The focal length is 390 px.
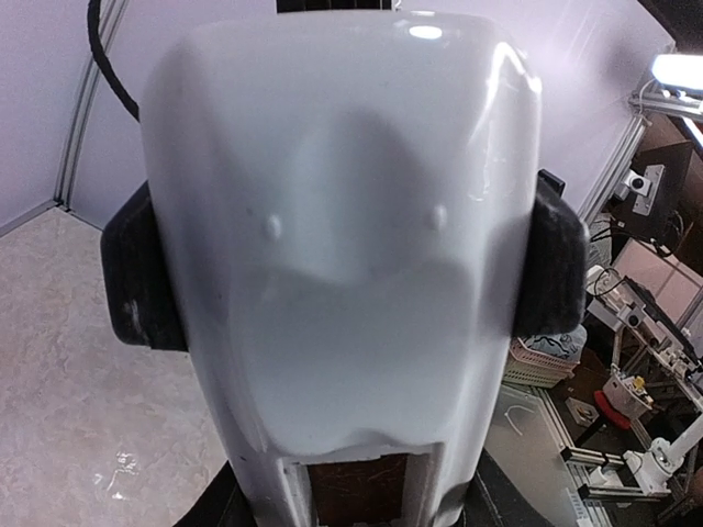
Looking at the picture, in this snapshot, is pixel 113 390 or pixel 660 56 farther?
pixel 660 56

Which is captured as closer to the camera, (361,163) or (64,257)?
(361,163)

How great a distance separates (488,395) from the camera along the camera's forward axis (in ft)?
0.199

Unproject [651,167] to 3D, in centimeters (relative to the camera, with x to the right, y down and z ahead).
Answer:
(64.7, -20.9, 64.6)

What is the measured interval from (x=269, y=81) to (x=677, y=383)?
3.957m

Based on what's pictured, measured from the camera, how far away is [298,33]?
0.141ft

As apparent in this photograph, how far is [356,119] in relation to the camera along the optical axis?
1.75 inches

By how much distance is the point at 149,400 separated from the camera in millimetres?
424

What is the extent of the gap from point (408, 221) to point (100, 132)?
83.3cm

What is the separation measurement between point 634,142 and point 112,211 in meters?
1.109

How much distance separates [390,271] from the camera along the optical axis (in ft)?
0.162

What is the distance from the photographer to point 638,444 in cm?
201.2

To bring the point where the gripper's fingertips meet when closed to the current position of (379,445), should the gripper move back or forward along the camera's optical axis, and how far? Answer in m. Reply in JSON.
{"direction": "back", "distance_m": 0.036}

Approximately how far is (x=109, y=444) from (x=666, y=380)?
3897 mm

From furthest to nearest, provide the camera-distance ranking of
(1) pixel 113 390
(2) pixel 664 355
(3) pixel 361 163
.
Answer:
(2) pixel 664 355
(1) pixel 113 390
(3) pixel 361 163

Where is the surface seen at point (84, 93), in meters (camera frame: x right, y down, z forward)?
(-0.529, -0.336, 0.585)

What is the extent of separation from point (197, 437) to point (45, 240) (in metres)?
0.446

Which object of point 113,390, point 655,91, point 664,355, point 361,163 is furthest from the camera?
point 664,355

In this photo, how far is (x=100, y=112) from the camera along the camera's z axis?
2.056 ft

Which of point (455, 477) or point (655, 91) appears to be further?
point (655, 91)

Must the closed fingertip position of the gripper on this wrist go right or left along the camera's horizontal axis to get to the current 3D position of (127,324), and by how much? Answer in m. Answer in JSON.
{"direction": "left", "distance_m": 0.035}

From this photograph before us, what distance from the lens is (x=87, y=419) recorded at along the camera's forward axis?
0.349 metres

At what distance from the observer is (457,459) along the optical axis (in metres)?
0.063

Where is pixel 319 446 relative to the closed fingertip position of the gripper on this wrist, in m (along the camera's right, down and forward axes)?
(-0.007, -0.021, -0.036)

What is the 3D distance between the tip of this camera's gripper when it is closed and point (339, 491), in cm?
2.4

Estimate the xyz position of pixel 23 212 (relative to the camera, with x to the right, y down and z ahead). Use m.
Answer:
(-0.640, -0.101, 0.560)

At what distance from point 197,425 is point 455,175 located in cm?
48.9
